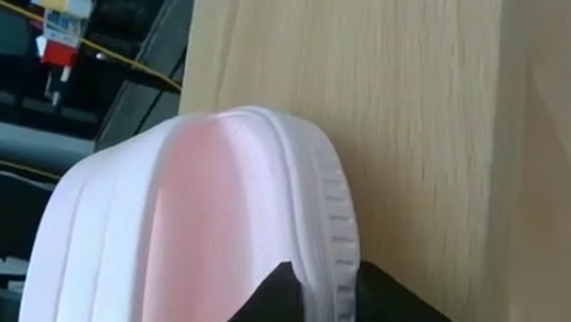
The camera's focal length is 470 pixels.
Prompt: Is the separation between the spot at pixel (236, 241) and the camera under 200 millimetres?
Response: yes

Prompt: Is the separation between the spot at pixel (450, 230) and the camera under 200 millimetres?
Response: yes

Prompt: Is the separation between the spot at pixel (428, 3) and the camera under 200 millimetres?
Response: yes

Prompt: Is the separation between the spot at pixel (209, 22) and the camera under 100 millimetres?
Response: no

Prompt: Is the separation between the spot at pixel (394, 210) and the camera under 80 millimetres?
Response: no

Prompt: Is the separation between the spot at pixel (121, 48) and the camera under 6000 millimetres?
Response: yes

